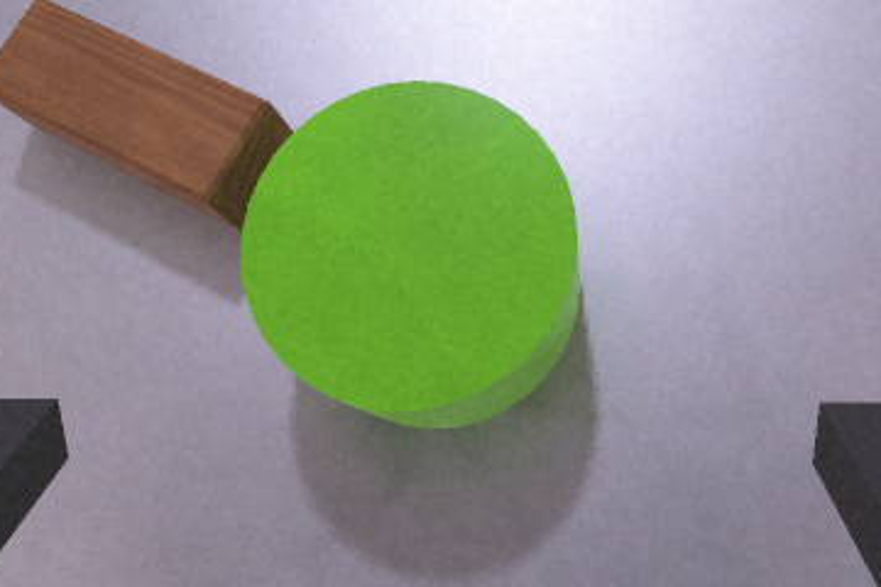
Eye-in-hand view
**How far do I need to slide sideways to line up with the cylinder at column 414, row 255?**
Left: 0.4 cm

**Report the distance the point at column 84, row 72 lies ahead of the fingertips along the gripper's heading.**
Around 6.4 cm

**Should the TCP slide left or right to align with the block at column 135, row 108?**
Left

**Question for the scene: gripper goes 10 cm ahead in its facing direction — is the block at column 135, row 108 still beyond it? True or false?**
False

